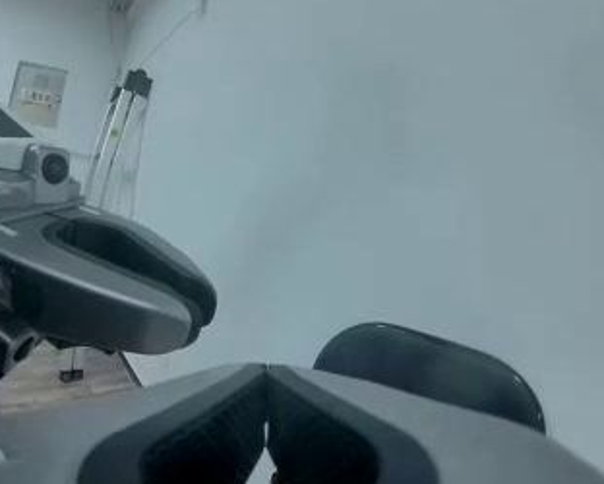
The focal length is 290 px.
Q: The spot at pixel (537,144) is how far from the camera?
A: Roughly 36.2 centimetres.
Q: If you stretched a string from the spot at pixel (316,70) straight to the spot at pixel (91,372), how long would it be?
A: That's roughly 225.3 centimetres.
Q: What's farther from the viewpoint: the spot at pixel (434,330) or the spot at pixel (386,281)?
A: The spot at pixel (386,281) is deeper.
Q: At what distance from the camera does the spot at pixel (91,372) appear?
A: 166.4 centimetres.
